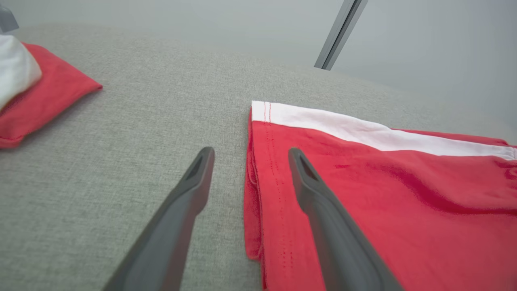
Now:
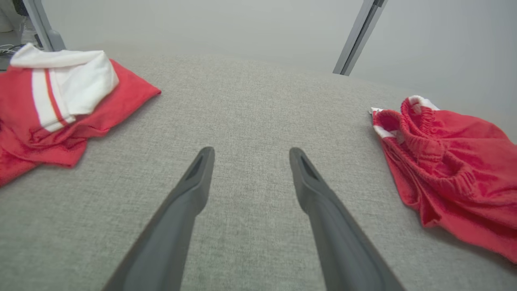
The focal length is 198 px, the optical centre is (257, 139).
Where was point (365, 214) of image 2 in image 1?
hidden
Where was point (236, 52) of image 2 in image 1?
[212, 39]
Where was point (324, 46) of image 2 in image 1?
[307, 37]
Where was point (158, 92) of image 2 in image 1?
[98, 87]
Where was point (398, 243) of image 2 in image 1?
hidden
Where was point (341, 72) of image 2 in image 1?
[323, 66]
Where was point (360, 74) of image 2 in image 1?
[342, 68]
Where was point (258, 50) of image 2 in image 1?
[237, 38]
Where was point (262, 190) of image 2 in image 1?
[215, 216]
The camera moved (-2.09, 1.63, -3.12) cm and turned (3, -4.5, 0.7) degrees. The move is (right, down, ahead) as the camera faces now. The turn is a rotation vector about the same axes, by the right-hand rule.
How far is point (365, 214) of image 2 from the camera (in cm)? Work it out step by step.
Match in image 1: hidden, so can't triangulate
Depth by eye: about 15.7 cm
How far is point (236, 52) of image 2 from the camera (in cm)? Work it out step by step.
Match in image 1: (212, 39)
Lens distortion: small
Without the rotation = (212, 39) rotated by (-3, 4.5, -0.7) degrees = (228, 53)
Shift in x = 228 - 236 = -8 px, too small to triangulate
Depth by eye: about 64.2 cm
